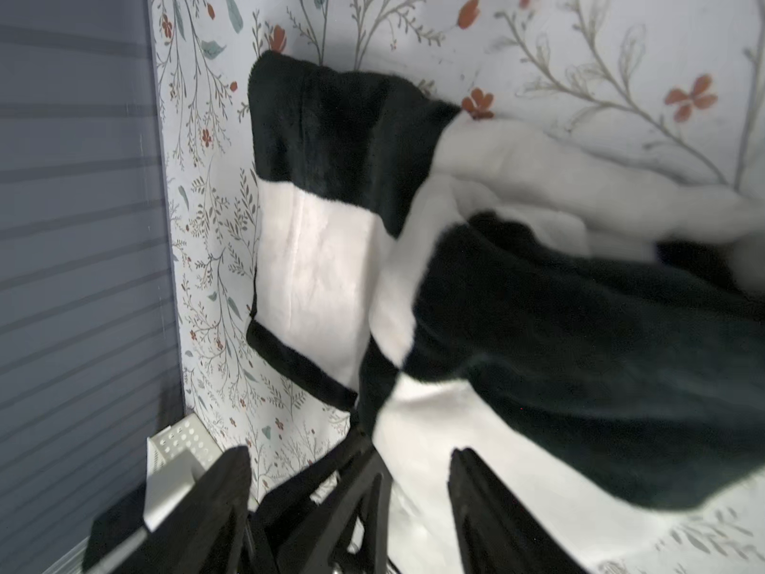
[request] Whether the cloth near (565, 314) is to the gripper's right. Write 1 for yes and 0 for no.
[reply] 1
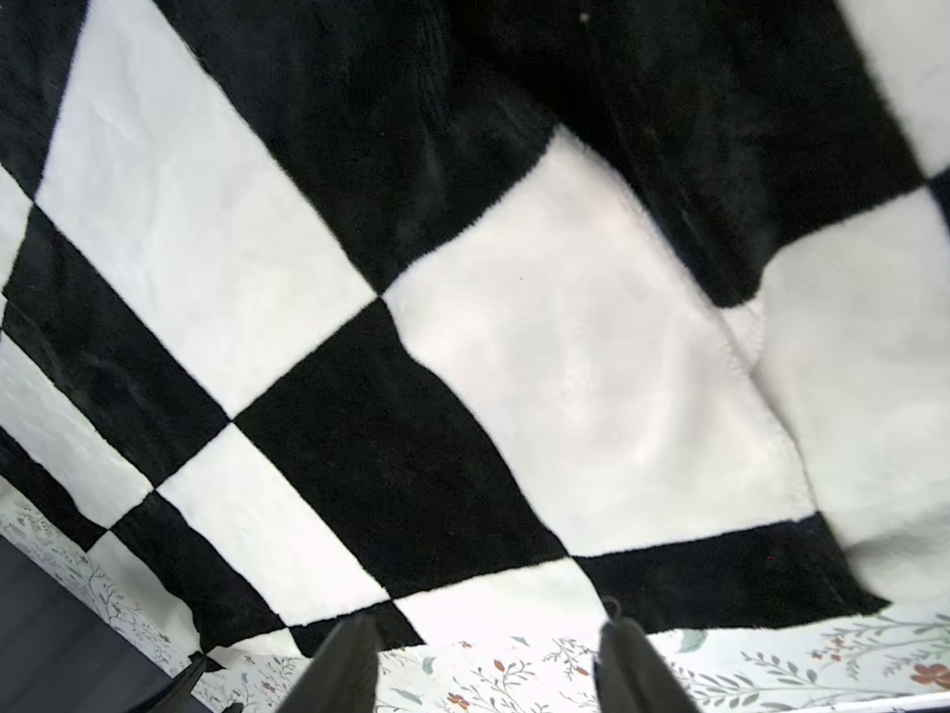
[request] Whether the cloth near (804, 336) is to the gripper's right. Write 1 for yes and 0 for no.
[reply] 1
